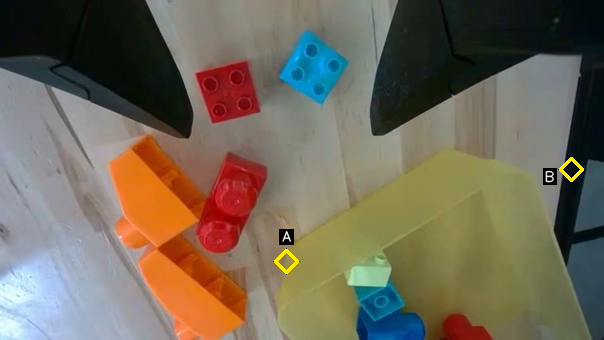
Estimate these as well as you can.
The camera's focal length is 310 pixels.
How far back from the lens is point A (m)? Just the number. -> 0.244
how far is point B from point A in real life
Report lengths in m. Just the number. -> 0.256
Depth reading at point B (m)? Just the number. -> 0.263
